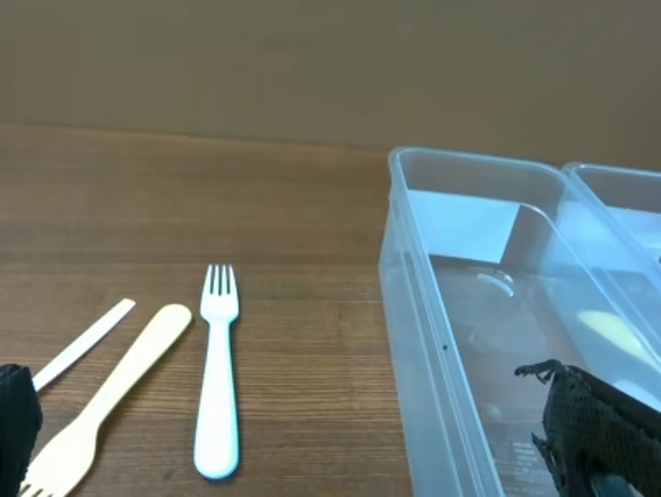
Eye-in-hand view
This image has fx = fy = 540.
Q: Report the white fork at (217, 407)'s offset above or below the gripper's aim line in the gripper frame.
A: 157 mm down
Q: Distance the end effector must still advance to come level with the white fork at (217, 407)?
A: 142 mm
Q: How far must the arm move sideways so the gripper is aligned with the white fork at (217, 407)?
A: 42 mm to the left
